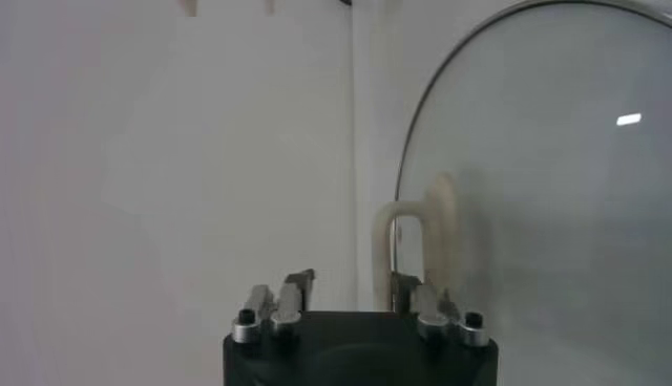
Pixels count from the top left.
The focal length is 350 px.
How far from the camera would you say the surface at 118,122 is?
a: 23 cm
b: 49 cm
b: 49 cm
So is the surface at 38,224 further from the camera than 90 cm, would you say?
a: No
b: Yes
a: No
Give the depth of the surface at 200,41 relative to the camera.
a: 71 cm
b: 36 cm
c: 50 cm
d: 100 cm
c: 50 cm
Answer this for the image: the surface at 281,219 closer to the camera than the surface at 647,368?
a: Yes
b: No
b: No
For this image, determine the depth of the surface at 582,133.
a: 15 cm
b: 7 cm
a: 15 cm
